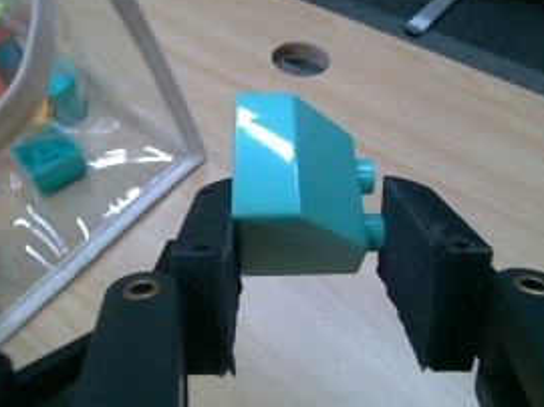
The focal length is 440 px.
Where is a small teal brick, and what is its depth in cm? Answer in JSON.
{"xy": [45, 152], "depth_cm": 26.6}
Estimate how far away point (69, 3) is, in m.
0.41
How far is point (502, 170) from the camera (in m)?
0.31
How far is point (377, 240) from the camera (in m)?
0.10
